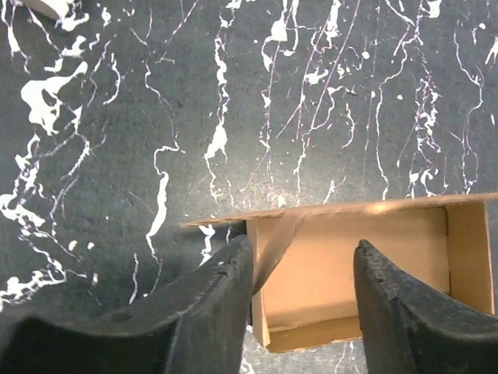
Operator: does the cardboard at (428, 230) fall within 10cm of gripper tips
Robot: no
